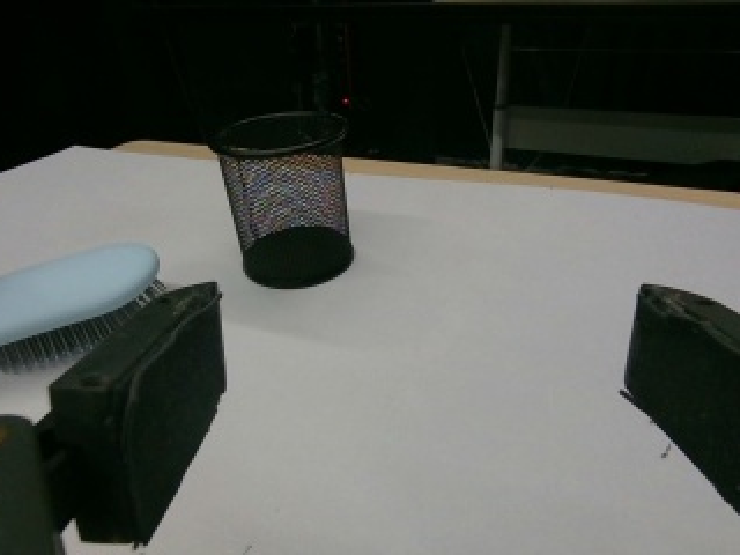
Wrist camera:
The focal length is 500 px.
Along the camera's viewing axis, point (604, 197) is 44.3 cm out.
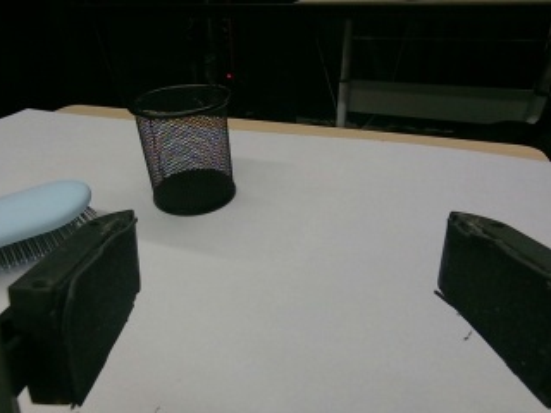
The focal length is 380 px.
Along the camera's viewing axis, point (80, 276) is 6.5 cm out.
